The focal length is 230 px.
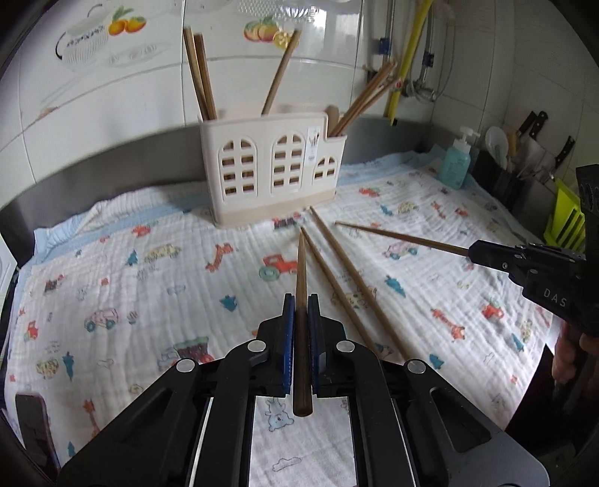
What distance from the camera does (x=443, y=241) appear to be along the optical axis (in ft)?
1.01

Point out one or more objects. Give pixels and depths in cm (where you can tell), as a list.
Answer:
- printed cloth (150, 270): 22.5 cm
- chopstick (301, 262)
- cream utensil holder (271, 171): 26.9 cm

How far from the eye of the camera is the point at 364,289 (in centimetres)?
22.8

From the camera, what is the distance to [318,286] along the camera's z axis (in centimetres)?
23.4

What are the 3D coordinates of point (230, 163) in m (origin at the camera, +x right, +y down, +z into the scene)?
(-0.081, -0.088, 0.240)

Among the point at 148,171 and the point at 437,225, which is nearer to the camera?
the point at 148,171

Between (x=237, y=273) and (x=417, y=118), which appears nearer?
(x=237, y=273)

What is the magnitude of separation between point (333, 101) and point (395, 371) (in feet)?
1.55

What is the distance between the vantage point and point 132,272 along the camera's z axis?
218 millimetres

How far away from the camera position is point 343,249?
0.903ft

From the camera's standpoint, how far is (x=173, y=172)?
32.4 centimetres

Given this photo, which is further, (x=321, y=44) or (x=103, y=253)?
(x=321, y=44)

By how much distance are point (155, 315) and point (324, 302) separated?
0.17m

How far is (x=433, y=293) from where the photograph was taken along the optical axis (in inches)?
9.23

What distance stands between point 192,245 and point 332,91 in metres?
0.38

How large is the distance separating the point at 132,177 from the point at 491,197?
74.1 centimetres

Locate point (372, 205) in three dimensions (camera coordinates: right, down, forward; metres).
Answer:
(0.115, -0.061, 0.363)

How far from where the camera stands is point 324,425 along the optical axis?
0.13 metres
